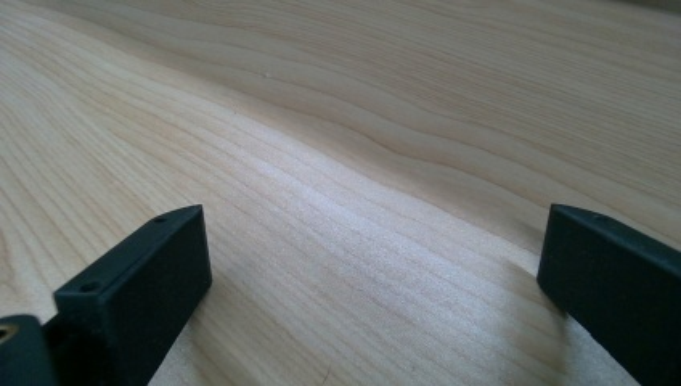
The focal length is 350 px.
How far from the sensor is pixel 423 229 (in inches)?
5.90

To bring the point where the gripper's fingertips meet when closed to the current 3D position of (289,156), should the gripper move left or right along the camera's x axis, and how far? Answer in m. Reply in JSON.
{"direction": "left", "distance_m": 0.034}

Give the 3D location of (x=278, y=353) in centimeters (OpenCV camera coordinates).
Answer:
(-2.1, 5.6, 12.1)

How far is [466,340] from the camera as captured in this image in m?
0.123

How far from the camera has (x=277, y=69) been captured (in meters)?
0.219

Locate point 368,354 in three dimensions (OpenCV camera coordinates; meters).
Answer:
(0.010, 0.056, 0.120)

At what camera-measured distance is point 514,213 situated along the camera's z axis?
0.156 metres

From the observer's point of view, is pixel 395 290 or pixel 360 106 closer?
pixel 395 290

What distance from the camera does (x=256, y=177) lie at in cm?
16.9

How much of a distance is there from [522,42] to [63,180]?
285mm

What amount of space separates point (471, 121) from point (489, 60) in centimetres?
6.4

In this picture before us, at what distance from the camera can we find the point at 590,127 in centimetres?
19.1

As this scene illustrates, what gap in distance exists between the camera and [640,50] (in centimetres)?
23.5

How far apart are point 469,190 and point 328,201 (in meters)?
0.066

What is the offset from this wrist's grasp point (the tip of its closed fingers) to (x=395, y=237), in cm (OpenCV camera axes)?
(1.5, 1.2, 3.6)

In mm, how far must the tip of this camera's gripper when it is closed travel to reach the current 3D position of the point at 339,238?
39

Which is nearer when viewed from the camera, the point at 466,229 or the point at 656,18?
the point at 466,229

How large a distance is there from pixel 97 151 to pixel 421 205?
0.165 metres

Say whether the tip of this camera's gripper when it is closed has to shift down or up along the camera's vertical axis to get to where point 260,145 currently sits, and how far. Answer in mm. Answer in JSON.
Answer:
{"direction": "up", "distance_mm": 31}

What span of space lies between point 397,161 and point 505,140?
6.0 cm

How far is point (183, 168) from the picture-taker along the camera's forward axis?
6.79 inches

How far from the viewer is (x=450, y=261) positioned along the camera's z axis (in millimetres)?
142

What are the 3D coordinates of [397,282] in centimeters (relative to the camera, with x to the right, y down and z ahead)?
(2.2, 3.5, 13.6)

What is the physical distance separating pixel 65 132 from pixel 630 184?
0.289 meters

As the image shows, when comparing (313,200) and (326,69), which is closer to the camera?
(313,200)
